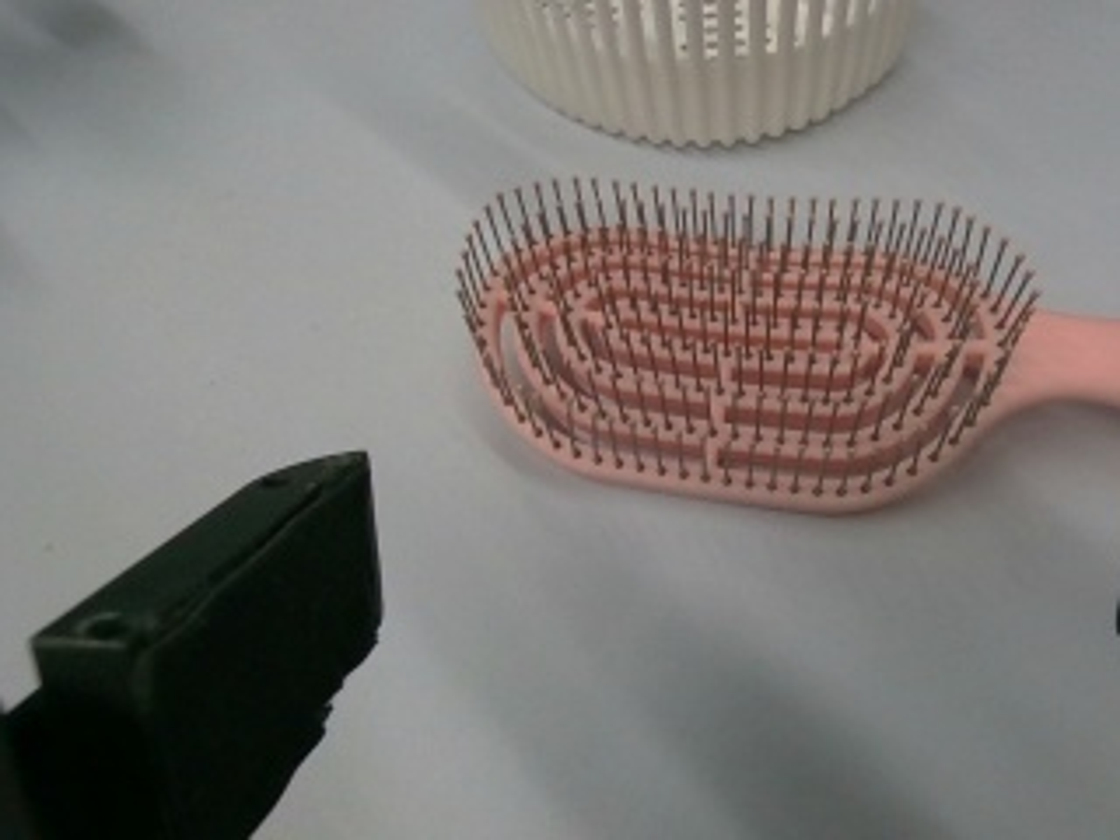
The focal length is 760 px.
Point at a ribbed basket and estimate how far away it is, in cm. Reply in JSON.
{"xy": [701, 61], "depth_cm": 19.6}
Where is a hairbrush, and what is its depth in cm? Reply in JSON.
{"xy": [754, 369], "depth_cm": 16.8}
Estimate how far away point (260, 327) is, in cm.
20.7
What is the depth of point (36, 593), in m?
0.173
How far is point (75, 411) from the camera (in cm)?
20.0
